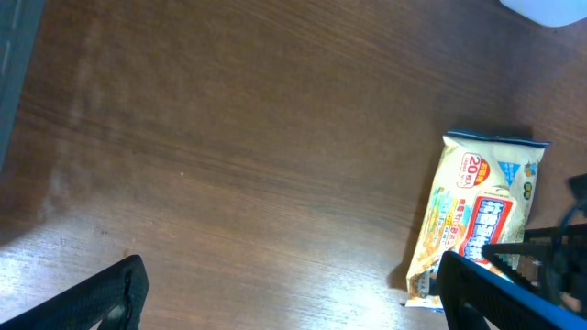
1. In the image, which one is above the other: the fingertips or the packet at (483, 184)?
The packet at (483, 184)
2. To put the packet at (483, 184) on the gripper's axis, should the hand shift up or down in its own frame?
Down
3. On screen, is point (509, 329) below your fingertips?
Yes
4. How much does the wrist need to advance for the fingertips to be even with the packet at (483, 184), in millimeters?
215 mm
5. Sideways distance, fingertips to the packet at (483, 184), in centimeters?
Right by 21.0 cm
